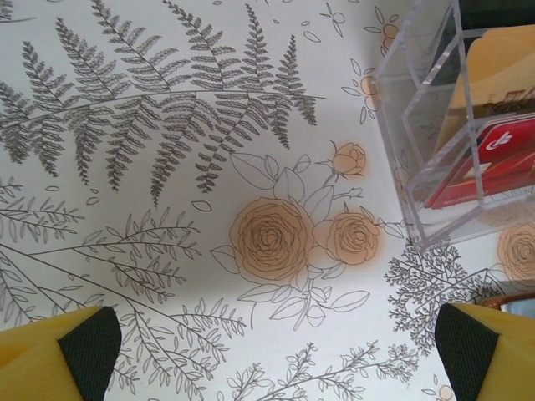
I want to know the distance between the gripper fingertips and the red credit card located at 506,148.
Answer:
Approx. 5 in
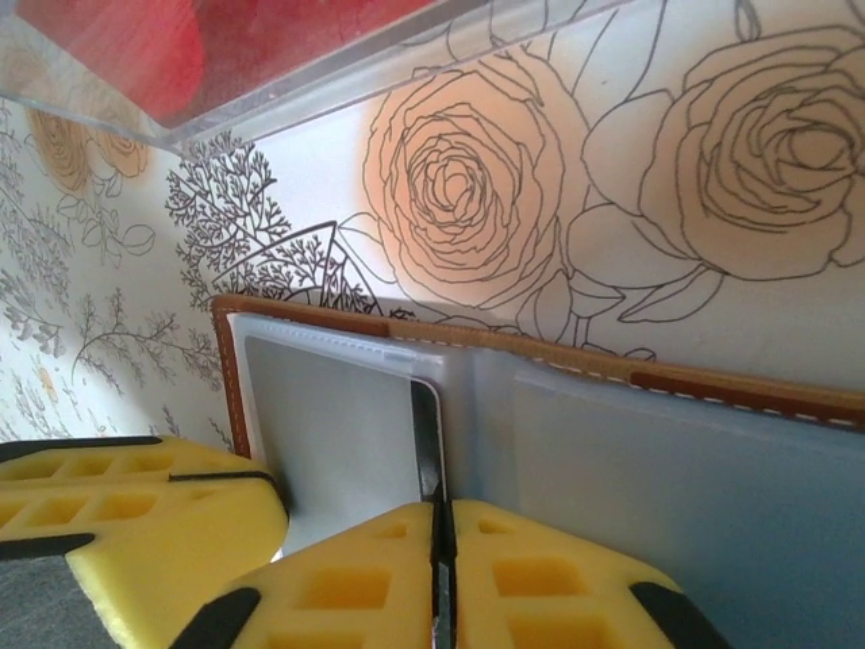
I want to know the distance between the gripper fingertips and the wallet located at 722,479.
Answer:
Approx. 2 in
